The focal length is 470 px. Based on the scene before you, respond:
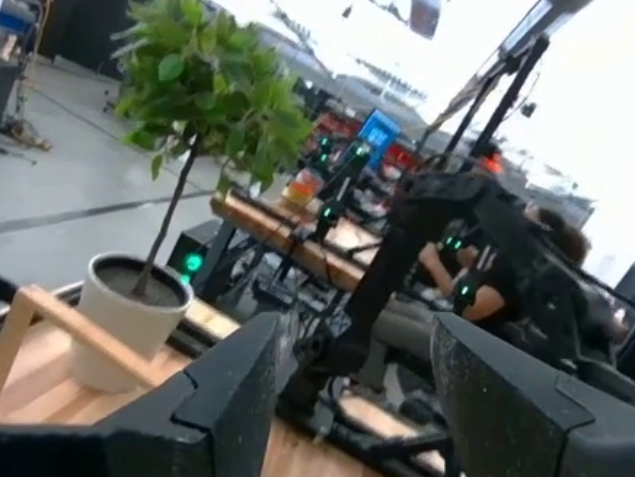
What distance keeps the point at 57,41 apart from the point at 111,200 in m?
3.381

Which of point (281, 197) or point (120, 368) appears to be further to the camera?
point (281, 197)

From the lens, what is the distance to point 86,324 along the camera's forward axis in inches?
15.91

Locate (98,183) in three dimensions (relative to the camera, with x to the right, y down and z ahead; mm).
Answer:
(-1788, -449, 3850)

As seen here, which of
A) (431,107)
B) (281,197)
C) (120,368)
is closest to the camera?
(120,368)

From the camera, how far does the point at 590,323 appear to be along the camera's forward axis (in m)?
0.438

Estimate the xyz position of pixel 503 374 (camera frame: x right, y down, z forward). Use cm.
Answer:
(2.9, 2.1, 7.3)

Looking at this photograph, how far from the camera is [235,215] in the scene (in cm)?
182.4

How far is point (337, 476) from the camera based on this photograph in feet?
2.169

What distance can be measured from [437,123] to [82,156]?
3.483 meters

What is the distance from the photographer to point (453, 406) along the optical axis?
0.092 metres

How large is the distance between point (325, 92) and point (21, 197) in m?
3.183

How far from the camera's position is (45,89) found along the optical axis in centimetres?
529.4

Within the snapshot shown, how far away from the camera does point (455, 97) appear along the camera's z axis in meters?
4.910

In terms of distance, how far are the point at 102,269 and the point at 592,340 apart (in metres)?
0.547

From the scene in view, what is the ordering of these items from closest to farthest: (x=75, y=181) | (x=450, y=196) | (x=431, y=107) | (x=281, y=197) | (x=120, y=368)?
(x=120, y=368) < (x=450, y=196) < (x=281, y=197) < (x=75, y=181) < (x=431, y=107)

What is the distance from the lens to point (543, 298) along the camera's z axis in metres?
0.449

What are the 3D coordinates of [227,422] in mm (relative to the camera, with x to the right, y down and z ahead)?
(-12, 25, 64)

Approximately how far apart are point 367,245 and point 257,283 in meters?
0.984

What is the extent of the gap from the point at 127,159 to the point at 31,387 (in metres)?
4.694

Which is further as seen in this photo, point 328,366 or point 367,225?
point 367,225

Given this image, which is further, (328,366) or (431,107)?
(431,107)

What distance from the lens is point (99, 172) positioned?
13.325 feet
